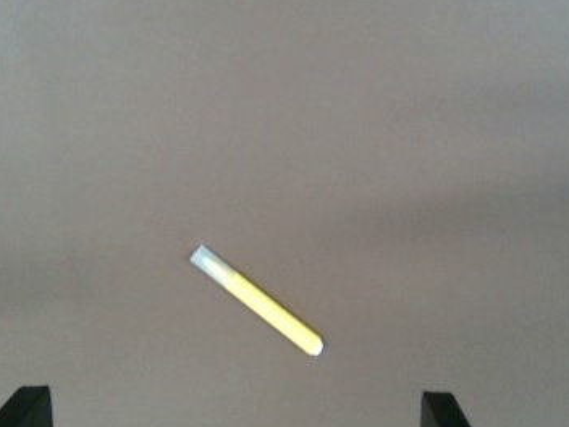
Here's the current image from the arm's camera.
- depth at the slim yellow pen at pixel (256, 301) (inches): 20
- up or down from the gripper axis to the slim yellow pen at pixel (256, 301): down
